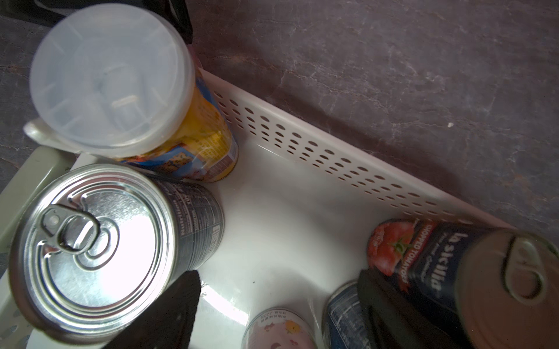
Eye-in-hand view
left or right of the gripper, the half-hidden can at (115, 229)?
Options: right | left
left
How much does the wrist need to advance for the fingertips to be even with the half-hidden can at (115, 229) in inches?
0.8 inches.
The half-hidden can at (115, 229) relative to the end effector axis, up/down, as seen from the wrist camera in inches?
Up: 0.5 inches.
